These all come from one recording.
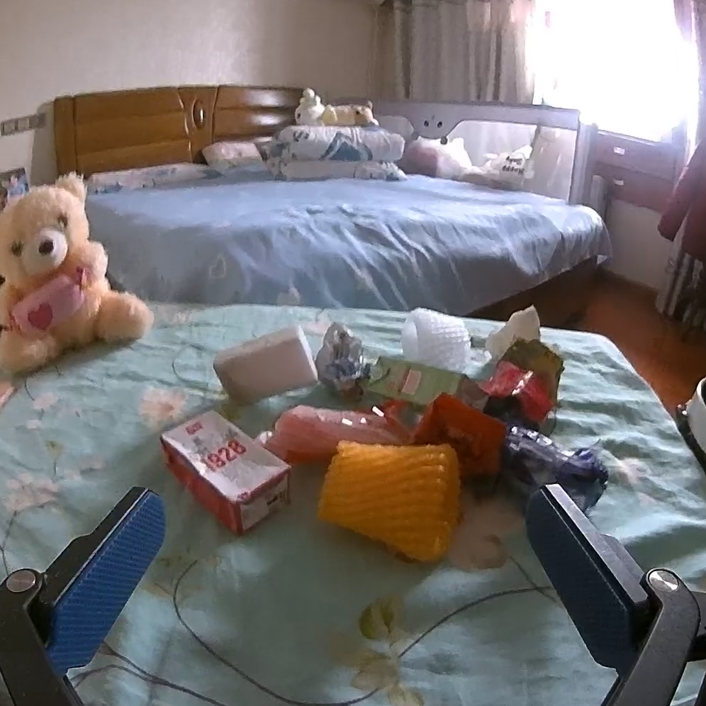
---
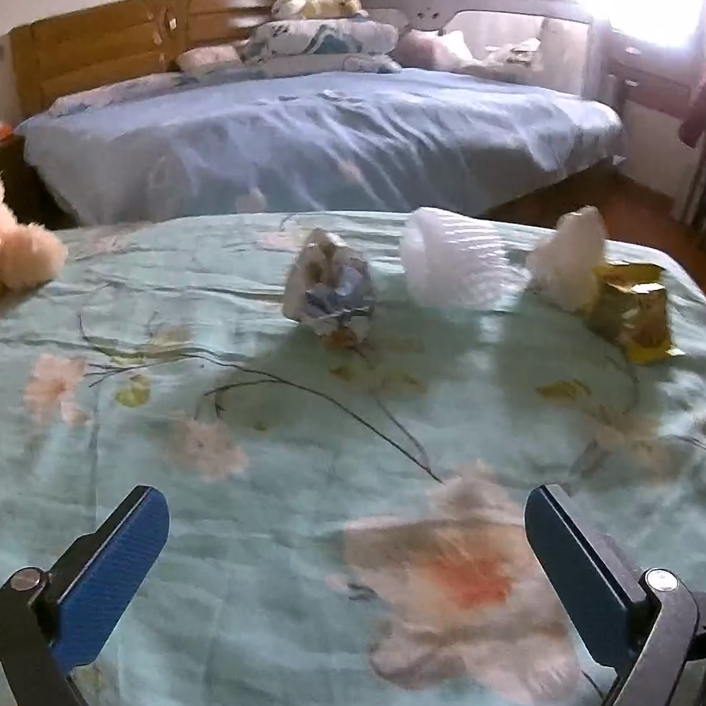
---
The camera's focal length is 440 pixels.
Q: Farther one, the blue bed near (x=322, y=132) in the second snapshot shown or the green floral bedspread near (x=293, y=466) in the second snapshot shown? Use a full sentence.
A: Of the blue bed near (x=322, y=132) in the second snapshot shown and the green floral bedspread near (x=293, y=466) in the second snapshot shown, the camera is farther from the blue bed.
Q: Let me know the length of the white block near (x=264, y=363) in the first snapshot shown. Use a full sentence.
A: At its longest, the white block near (x=264, y=363) in the first snapshot shown measures roughly 8.2 cm.
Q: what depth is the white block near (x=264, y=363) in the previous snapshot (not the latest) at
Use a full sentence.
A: The photo places the white block near (x=264, y=363) in the previous snapshot (not the latest) at a depth of 35.6 cm.
